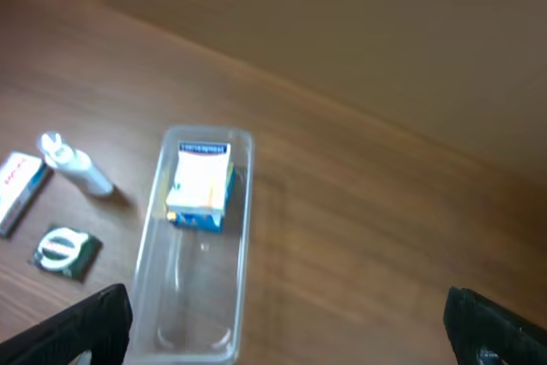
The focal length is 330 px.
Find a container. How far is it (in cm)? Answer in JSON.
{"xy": [187, 297], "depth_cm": 48.0}
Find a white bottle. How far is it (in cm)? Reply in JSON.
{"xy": [68, 160], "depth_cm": 43.4}
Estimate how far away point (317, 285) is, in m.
0.513
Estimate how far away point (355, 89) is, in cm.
62.9
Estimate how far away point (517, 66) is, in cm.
46.6
